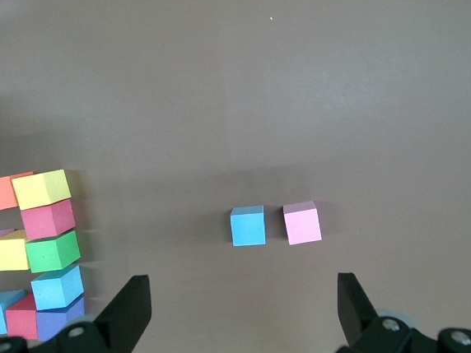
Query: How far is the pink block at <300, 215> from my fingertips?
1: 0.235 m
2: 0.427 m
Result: 2
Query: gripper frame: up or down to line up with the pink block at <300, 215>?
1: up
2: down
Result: 2
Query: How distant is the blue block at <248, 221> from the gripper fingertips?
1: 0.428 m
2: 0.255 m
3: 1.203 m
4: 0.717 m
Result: 1
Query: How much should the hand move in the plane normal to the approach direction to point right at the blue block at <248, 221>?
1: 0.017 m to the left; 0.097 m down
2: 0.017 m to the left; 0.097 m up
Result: 1
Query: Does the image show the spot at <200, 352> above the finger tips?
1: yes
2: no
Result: 2
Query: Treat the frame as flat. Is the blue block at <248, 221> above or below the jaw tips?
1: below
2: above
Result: 2
